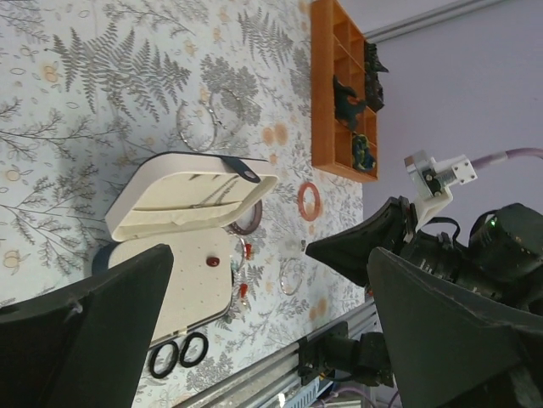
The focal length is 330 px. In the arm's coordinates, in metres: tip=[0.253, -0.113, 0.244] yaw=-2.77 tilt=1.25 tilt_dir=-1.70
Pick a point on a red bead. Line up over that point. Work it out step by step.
Red bead: pixel (212, 261)
Where the gripper would land: (48, 246)
Offset right in the picture ≈ 0.155 m
Offset up in the picture ≈ -0.018 m
Picture right, in the arm's axes = (cos(yaw), sin(yaw)) = (cos(-2.77), sin(-2.77)) = (-0.932, -0.363)
Picture up, in the arm's axes = (-sin(yaw), cos(yaw)) = (0.363, -0.932)
Move = offset right * picture right + offset up * picture up = 0.155 * (-0.932, -0.363) + (-0.018) * (0.363, -0.932) = (-0.151, -0.039) m
Goal = tip + move = (0.253, -0.113) + (-0.151, -0.039) = (0.102, -0.152) m
Distance to move = sqrt((-0.151)^2 + (-0.039)^2) = 0.156 m
Lined up already (within 0.02 m)? 0.156 >= 0.02, so no
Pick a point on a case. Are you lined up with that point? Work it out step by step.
Case: pixel (178, 201)
Where the gripper would land: (48, 246)
Offset right in the picture ≈ 0.086 m
Offset up in the picture ≈ 0.044 m
Picture right, in the arm's axes = (cos(yaw), sin(yaw)) = (cos(-2.77), sin(-2.77)) = (-0.932, -0.363)
Picture up, in the arm's axes = (-sin(yaw), cos(yaw)) = (0.363, -0.932)
Move = offset right * picture right + offset up * picture up = 0.086 * (-0.932, -0.363) + 0.044 * (0.363, -0.932) = (-0.064, -0.072) m
Goal = tip + move = (0.253, -0.113) + (-0.064, -0.072) = (0.189, -0.185) m
Distance to move = sqrt((-0.064)^2 + (-0.072)^2) = 0.096 m
Lined up (within 0.02 m)? 0.096 >= 0.02, so no
